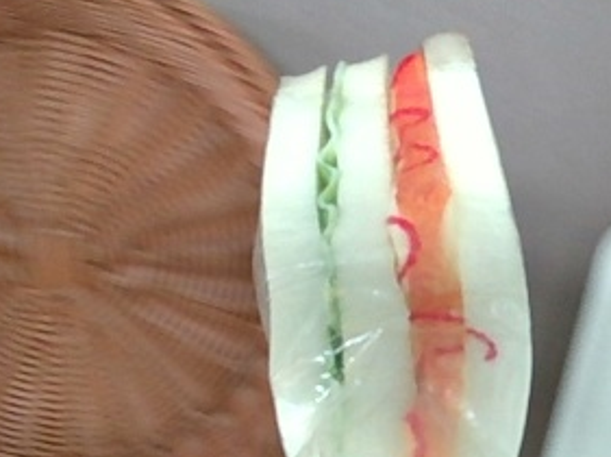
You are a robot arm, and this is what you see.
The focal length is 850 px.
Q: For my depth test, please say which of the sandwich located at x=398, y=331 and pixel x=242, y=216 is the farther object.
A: Farther: pixel x=242, y=216
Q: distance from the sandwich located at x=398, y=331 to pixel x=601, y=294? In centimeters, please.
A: 31 cm
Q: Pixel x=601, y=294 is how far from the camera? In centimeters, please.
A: I'd say 41 cm.
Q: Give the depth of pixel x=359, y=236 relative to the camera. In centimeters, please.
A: Estimated at 14 cm.
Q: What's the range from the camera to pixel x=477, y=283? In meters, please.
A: 0.14 m or so.
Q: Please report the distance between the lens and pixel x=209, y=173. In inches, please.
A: It's about 17 in away.
